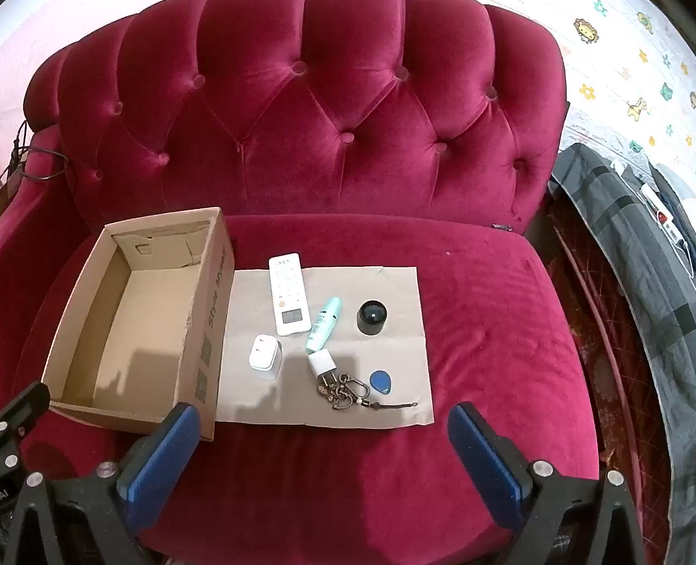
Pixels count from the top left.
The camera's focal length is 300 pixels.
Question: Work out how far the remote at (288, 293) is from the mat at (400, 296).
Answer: It's about 0.167 meters.

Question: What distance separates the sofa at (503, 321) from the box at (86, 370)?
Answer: Straight line: 0.659 meters.

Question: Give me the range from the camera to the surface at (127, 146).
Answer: The depth is 0.453 meters.

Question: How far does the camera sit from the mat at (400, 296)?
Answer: It's roughly 0.452 meters from the lens.

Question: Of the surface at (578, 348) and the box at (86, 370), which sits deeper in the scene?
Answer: The more distant is the surface at (578, 348).

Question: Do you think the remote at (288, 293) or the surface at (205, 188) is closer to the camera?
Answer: It's the remote at (288, 293).

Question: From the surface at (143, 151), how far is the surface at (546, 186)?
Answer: Looks like 0.868 meters.

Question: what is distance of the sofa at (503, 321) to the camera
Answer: Roughly 0.452 meters from the viewpoint.

